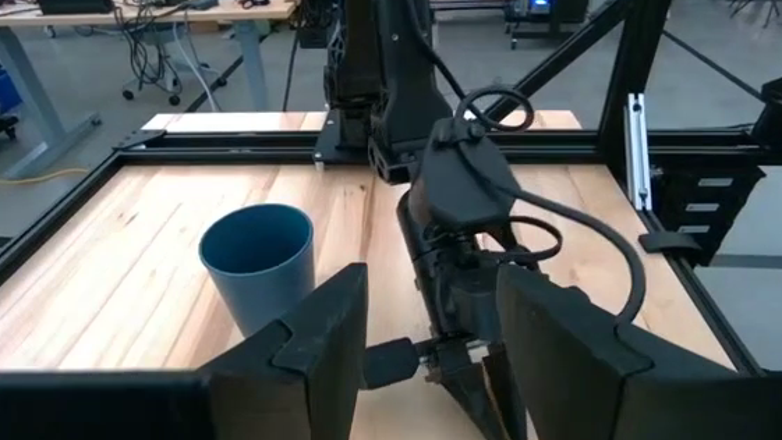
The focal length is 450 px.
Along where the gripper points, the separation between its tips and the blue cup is 0.265 m.
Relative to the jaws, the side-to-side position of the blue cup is 0.133 m to the left.
